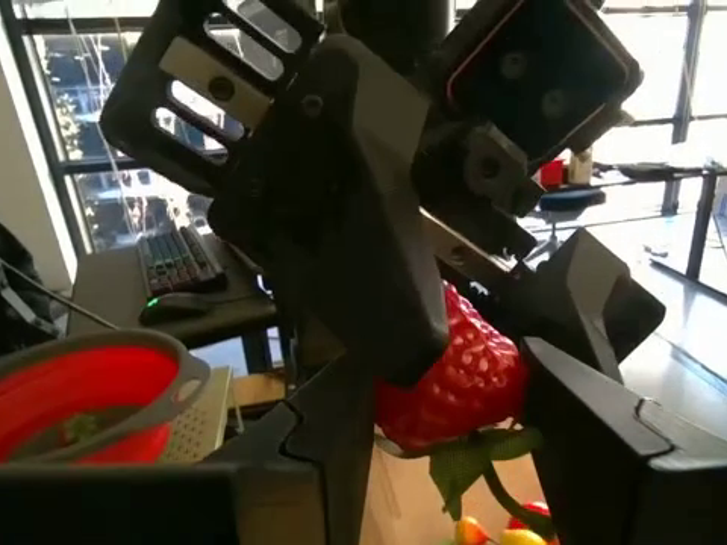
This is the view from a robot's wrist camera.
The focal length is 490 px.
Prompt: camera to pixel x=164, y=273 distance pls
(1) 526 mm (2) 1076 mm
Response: 2

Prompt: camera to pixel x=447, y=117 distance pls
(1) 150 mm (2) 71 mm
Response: 1

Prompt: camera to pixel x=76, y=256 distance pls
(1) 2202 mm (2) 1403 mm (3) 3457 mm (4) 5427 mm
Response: 3

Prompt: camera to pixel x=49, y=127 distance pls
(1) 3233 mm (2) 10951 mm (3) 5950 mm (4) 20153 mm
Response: 1

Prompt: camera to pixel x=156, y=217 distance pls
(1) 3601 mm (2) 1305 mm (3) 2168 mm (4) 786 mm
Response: 1

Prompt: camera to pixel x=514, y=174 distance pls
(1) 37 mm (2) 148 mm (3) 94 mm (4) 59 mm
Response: 2

